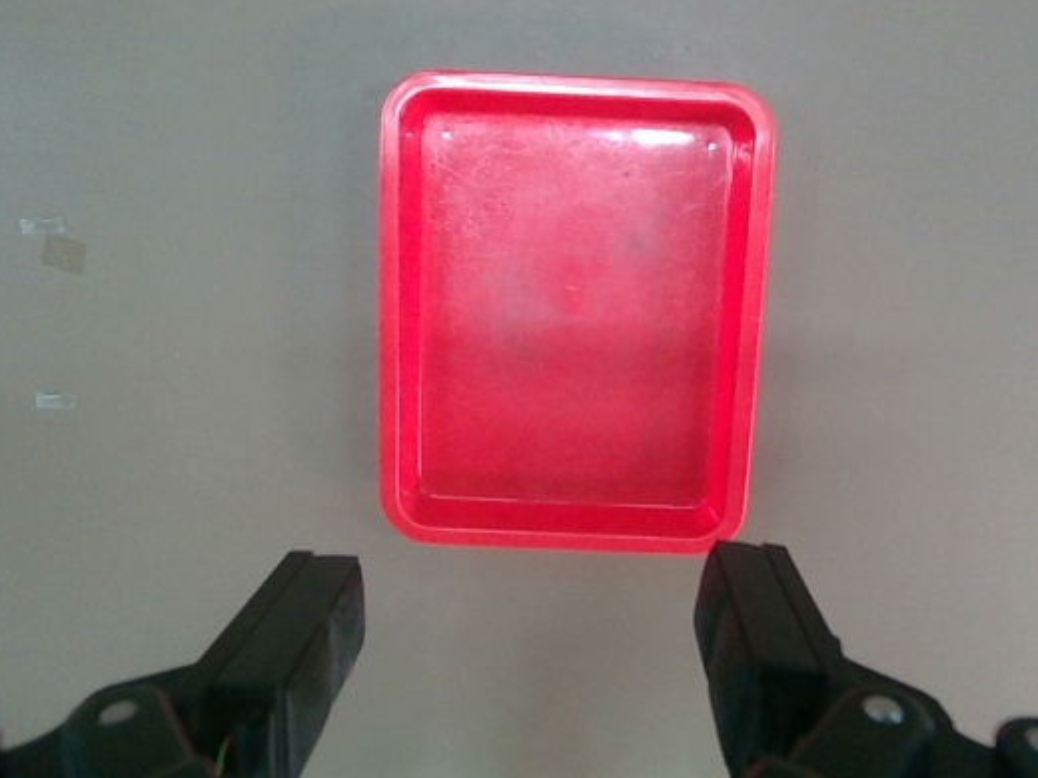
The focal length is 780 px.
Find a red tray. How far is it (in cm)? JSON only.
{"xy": [573, 224], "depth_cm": 55.2}
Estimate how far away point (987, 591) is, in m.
0.596
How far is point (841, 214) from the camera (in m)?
0.551
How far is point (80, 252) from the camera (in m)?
0.560
